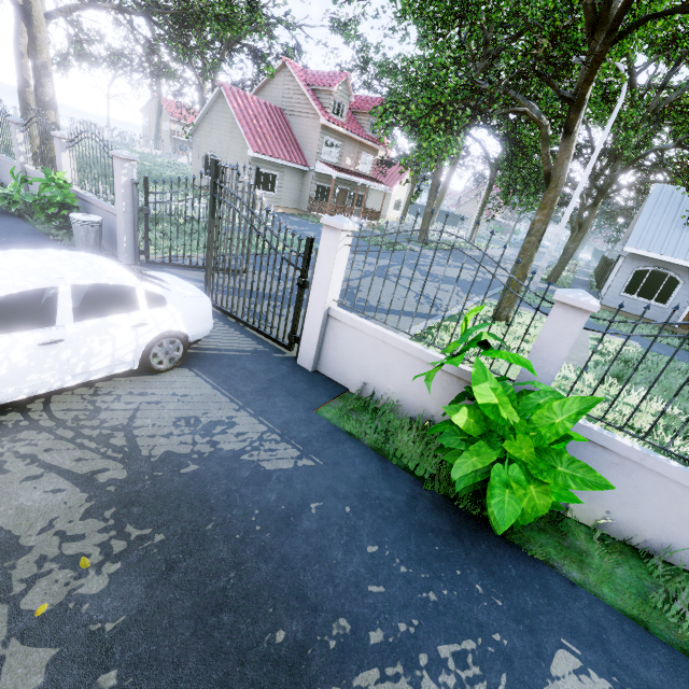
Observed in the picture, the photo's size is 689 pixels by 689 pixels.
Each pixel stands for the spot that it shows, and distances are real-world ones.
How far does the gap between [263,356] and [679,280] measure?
65.9ft

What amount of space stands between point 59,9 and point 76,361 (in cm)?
1933

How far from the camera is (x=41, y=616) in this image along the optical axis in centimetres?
235

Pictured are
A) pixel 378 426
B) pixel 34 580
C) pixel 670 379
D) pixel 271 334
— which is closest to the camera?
pixel 34 580

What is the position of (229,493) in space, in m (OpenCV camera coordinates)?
(-1.18, 1.53, 3.54)

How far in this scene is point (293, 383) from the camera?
5621mm

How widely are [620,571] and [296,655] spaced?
357 cm

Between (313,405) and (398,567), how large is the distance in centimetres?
251

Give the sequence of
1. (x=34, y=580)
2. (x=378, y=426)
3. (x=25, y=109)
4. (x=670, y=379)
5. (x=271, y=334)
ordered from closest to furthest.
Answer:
(x=34, y=580)
(x=378, y=426)
(x=271, y=334)
(x=670, y=379)
(x=25, y=109)

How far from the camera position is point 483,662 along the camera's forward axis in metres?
2.70

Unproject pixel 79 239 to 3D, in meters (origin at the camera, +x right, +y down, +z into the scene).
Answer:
(-6.48, -2.56, 8.41)

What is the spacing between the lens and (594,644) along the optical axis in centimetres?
301

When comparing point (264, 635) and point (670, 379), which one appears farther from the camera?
point (670, 379)

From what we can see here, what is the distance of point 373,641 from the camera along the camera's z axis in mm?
2660

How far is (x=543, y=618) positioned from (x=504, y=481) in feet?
5.01

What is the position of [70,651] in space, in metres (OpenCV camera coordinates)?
(-1.77, 1.99, 2.23)

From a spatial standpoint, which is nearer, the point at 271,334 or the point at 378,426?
the point at 378,426

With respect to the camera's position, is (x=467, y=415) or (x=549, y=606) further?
(x=549, y=606)

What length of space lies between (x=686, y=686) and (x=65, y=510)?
5479 millimetres

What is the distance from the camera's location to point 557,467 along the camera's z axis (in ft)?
8.48

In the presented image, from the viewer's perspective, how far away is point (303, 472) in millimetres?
4008

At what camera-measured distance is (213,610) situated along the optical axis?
8.54 feet

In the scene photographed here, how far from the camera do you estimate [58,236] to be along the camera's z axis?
31.1 feet
